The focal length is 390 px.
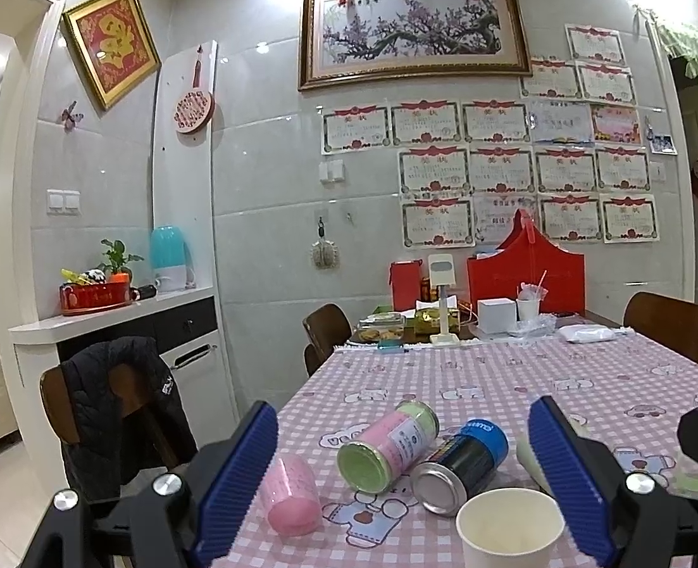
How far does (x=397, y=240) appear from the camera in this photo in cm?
148.8

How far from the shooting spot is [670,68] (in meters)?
1.122

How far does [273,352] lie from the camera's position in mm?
1637

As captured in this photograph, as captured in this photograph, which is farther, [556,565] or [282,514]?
[282,514]

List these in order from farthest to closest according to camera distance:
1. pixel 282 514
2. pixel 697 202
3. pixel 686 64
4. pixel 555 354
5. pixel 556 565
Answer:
1. pixel 697 202
2. pixel 686 64
3. pixel 555 354
4. pixel 282 514
5. pixel 556 565

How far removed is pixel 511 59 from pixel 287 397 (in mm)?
1716

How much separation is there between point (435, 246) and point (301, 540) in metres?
1.268

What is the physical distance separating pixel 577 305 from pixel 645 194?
2.078 ft

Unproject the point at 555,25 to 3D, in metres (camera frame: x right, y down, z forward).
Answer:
(0.844, -1.145, 1.241)

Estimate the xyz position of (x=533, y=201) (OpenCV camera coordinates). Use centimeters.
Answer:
(69.9, -32.5, 135.9)

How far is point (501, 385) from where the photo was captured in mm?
646

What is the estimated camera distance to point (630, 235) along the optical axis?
4.186 ft

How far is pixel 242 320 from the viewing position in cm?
165.5

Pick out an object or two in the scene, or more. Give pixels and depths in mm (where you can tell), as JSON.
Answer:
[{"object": "dark blue can", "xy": [461, 475], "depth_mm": 315}, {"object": "small pink cup", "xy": [291, 494], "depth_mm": 321}, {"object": "white paper cup", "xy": [506, 551]}, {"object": "pink-and-green can", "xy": [389, 445], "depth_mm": 387}]

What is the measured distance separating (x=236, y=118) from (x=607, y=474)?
5.883 feet

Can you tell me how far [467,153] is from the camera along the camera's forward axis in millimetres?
1396

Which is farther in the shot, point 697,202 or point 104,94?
point 697,202

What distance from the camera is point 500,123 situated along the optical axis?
1.355 metres
